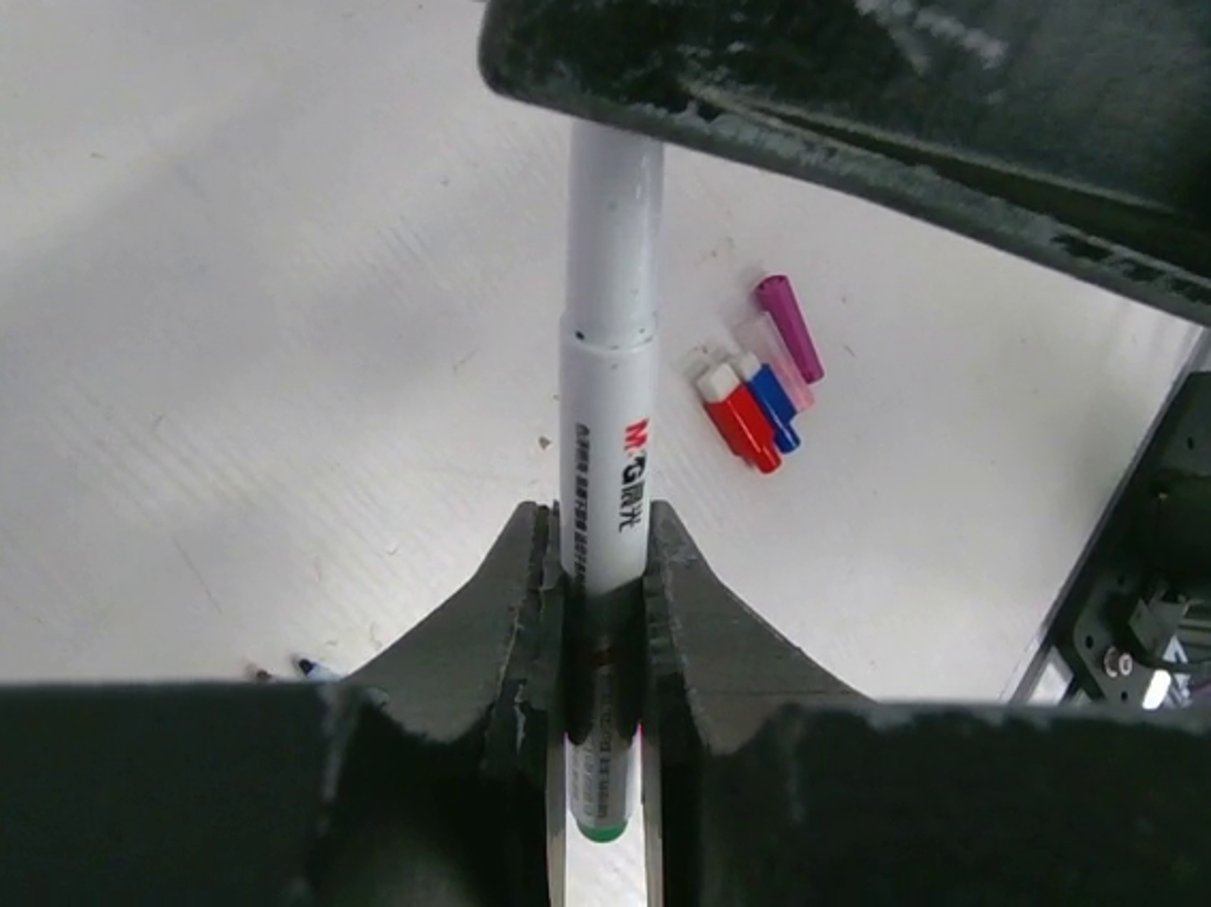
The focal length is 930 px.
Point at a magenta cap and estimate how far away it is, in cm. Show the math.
Position in the image: (776, 299)
Endpoints: (766, 278), (817, 379)
Size in pixels = sqrt((817 - 766)^2 + (379 - 278)^2) = 113 px
Physical size: about 4.1 cm
Distance = focal length * physical size / size in pixels = 930 * 4.1 / 113 = 33.7 cm
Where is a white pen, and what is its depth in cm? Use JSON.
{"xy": [614, 169], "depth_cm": 7.7}
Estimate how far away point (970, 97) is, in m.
0.061
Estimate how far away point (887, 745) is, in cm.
3.3
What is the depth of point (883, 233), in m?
0.375
